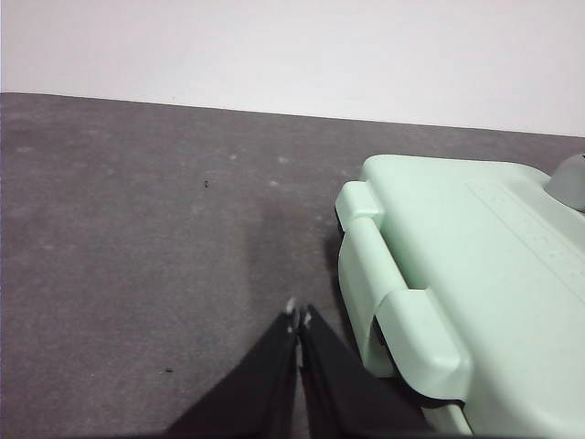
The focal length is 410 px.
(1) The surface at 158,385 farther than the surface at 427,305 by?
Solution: The surface at 158,385 is farther by 3.4cm.
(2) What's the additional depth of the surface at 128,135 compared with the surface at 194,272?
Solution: Looks like 21.3cm.
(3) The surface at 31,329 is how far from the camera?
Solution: Close to 25.8cm.
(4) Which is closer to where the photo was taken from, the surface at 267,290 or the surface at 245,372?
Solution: the surface at 245,372
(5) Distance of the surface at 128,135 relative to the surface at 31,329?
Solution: They're about 33.3cm apart.
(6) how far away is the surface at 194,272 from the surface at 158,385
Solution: About 10.1cm.
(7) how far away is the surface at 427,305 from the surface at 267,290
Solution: Around 14.3cm.
